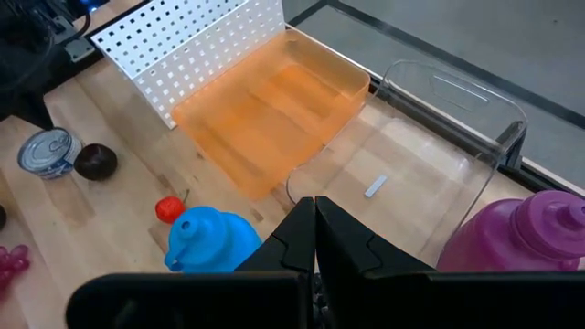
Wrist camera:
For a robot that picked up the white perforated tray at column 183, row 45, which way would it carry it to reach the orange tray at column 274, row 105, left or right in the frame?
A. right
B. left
A. right
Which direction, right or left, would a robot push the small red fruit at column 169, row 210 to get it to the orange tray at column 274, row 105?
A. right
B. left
A. right
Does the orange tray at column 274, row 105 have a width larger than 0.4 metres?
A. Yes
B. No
B. No
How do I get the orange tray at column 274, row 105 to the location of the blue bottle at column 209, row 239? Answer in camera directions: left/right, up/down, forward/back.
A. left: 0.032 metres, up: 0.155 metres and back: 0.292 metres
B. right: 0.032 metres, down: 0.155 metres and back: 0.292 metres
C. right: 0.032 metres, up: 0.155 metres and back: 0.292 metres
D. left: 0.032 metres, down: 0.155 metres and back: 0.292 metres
D. left: 0.032 metres, down: 0.155 metres and back: 0.292 metres
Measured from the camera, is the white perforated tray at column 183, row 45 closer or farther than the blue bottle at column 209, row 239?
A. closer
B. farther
B. farther
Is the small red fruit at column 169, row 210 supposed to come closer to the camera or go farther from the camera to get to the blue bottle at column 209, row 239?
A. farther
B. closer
B. closer
